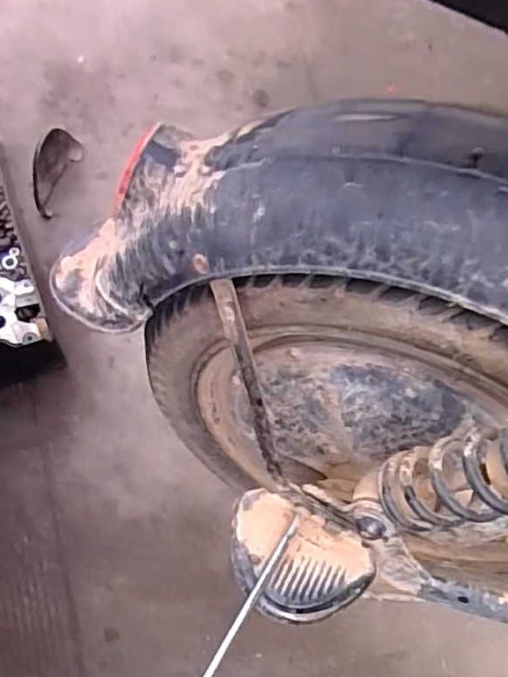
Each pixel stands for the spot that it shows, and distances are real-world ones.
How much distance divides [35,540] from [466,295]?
0.464m

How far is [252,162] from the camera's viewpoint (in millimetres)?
289

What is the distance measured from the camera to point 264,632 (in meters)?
0.530

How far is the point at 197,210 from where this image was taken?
0.983 ft

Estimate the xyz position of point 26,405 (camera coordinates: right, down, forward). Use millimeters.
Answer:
(-232, 69, 607)

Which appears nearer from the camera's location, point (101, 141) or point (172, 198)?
point (172, 198)

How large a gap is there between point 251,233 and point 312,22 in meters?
0.667

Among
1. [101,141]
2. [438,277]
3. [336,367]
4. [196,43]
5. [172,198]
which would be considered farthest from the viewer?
[196,43]

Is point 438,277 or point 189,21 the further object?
point 189,21

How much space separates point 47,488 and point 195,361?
26.8 cm

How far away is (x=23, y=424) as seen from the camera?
0.599 metres

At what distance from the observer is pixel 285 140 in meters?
0.288

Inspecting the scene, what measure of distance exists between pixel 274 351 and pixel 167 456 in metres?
0.263

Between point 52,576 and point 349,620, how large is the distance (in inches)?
11.14

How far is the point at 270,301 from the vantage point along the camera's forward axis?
0.326 meters

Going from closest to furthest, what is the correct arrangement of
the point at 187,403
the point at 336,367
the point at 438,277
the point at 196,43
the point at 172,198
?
the point at 438,277, the point at 172,198, the point at 336,367, the point at 187,403, the point at 196,43

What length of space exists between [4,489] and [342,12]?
2.288ft

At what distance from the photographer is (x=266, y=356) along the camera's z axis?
0.387m

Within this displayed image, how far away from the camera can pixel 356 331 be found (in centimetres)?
32.1

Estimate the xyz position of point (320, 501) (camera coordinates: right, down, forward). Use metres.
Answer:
(0.039, 0.097, 0.355)

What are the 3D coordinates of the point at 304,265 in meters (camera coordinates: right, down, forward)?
(0.021, -0.029, 0.279)

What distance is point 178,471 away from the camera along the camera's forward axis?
0.592 m

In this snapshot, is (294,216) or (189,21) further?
(189,21)
